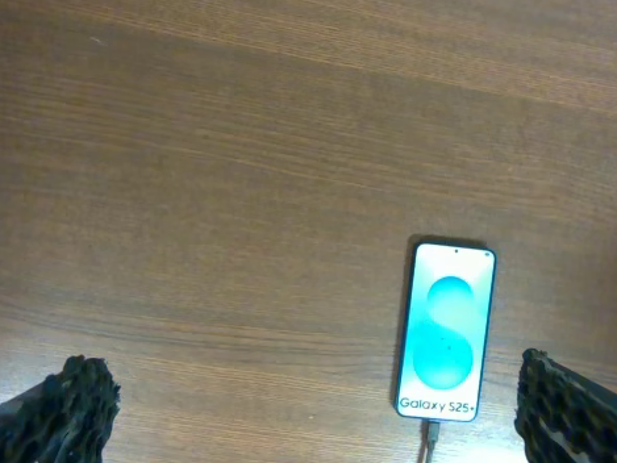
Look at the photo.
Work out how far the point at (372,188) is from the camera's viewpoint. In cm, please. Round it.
That's 38 cm.

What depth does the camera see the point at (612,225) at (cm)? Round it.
I'd say 40 cm.

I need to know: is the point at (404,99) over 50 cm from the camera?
no

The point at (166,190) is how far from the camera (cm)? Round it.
I'd estimate 37 cm.

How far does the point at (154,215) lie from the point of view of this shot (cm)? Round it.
Estimated at 37 cm.

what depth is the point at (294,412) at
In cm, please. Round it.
It's roughly 38 cm from the lens.

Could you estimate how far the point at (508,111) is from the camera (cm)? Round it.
I'd estimate 39 cm.

